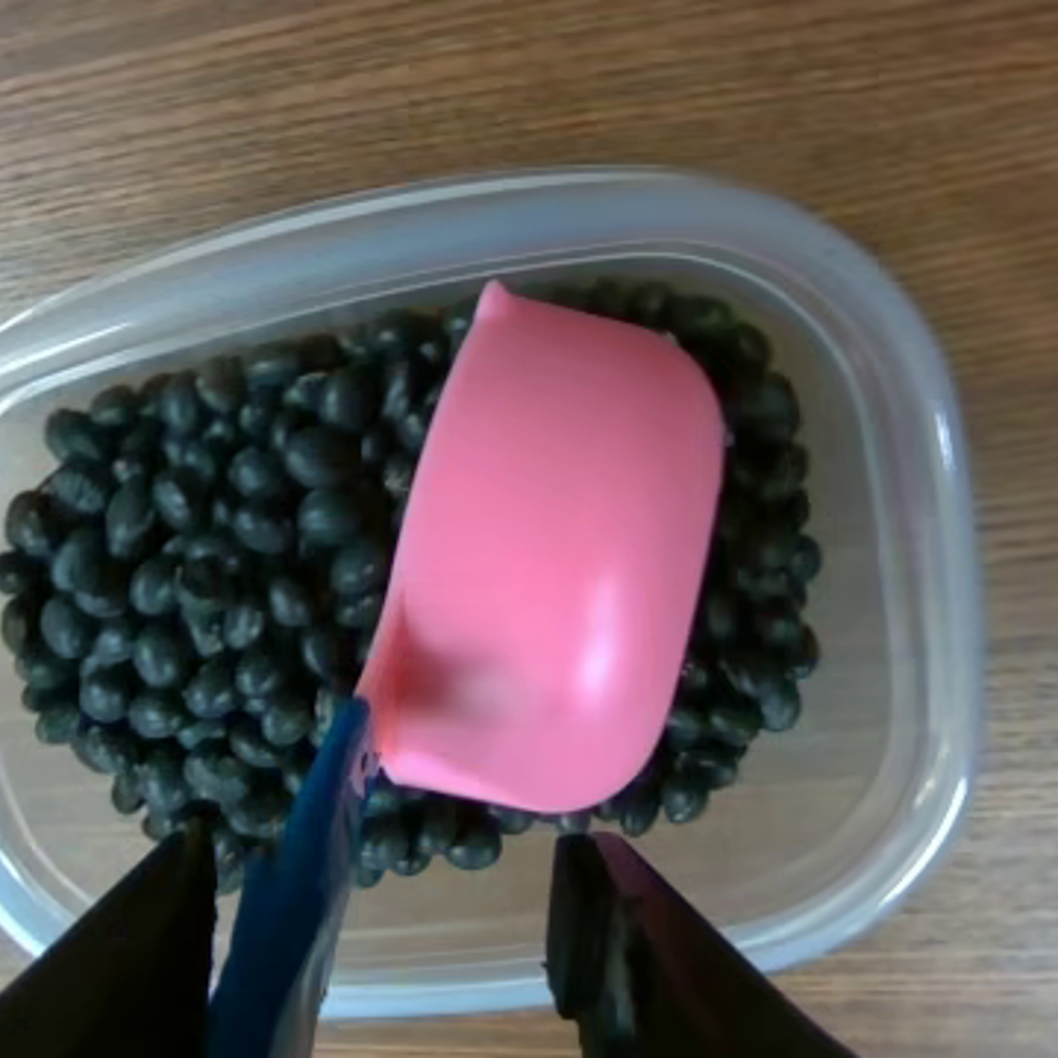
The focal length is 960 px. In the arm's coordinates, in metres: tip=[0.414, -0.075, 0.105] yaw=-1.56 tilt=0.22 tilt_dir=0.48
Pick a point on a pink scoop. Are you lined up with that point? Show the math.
Pink scoop: pixel (521, 665)
Where the gripper would land: (421, 747)
Gap right in the picture ≈ 0.012 m
Gap up in the picture ≈ 0.012 m
Picture right, in the arm's axes = (cos(yaw), sin(yaw)) = (cos(-1.56), sin(-1.56)) = (0.011, -1.000)
Picture up, in the arm's axes = (-sin(yaw), cos(yaw)) = (1.000, 0.011)
Move = gap right × picture right + gap up × picture up = 0.012 × (0.011, -1.000) + 0.012 × (1.000, 0.011) = (0.012, -0.012) m
Goal = tip + move = (0.414, -0.075) + (0.012, -0.012) = (0.426, -0.087) m
Distance to move = √(0.012² + (-0.012)²) = 0.017 m
Lined up (within 0.02 m)? 0.017 < 0.02, so yes
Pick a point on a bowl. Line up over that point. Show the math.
Bowl: pixel (830, 312)
Where the gripper would land: (421, 747)
Gap right in the picture ≈ 0.051 m
Gap up in the picture ≈ 0.054 m
Picture right, in the arm's axes = (cos(yaw), sin(yaw)) = (cos(-1.56), sin(-1.56)) = (0.011, -1.000)
Picture up, in the arm's axes = (-sin(yaw), cos(yaw)) = (1.000, 0.011)
Move = gap right × picture right + gap up × picture up = 0.051 × (0.011, -1.000) + 0.054 × (1.000, 0.011) = (0.055, -0.050) m
Goal = tip + move = (0.414, -0.075) + (0.055, -0.050) = (0.469, -0.125) m
Distance to move = √(0.055² + (-0.050)²) = 0.074 m
Lined up to begin with (within 0.02 m)? 0.074 ≥ 0.02, so no
